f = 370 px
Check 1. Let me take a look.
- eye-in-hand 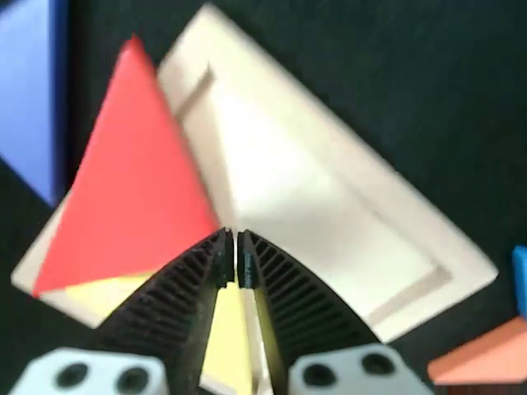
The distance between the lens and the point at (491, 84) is 10 cm.
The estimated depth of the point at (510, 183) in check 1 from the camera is 12 cm.
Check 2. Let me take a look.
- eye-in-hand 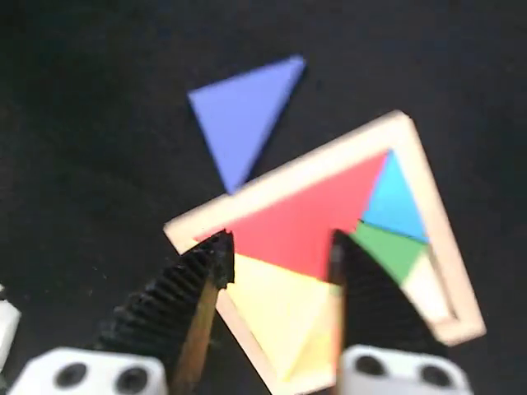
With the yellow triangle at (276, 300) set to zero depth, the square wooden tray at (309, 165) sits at -3 cm.
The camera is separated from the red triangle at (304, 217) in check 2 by 18 cm.
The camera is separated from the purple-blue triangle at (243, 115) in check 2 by 16 cm.
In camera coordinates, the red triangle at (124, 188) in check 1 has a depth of 12 cm.
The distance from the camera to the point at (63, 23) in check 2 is 15 cm.
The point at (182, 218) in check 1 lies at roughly 13 cm from the camera.
